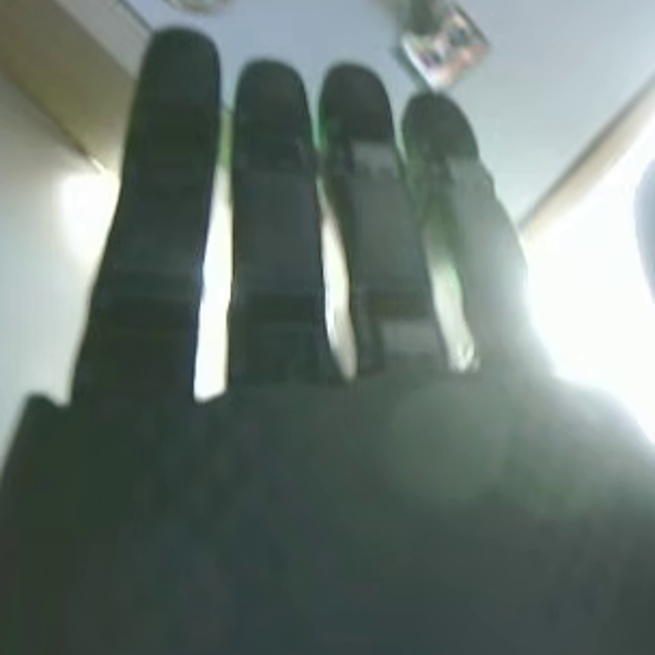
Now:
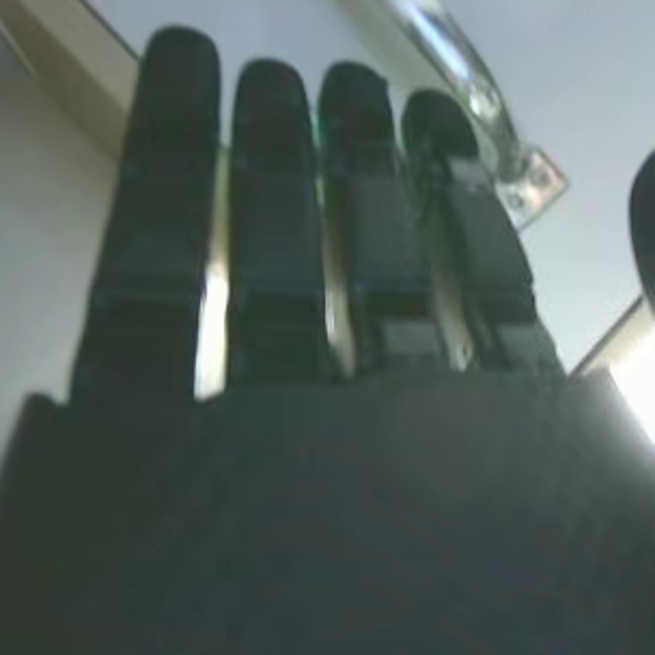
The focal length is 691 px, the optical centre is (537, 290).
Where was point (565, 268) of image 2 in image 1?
[487, 136]
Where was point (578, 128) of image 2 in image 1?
out of view
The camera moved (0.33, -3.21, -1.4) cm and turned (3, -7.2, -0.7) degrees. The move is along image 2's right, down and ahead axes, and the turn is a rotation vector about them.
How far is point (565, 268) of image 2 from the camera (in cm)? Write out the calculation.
Same point in image 1: (487, 136)
Lens distortion: small
With the camera's turn undone = (487, 136) rotated by (-3, 7.2, 0.7) degrees = (576, 174)
Disparity in y = 174 − 268 = -94 px
Pixels from centre = 174 − 290 = -116 px
Depth = (focal length × move down − pixels from centre × move ahead) / disparity = (691 × (-3.21) − (-116) × (-1.4)) / (-94) = (-2218.11 − 162.4) / (-94) = -2380.51 / (-94) = 25.3 cm
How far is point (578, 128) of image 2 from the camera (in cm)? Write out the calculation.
Same point in image 1: out of view, so can't triangulate
Depth by eye ≈ 25.8 cm
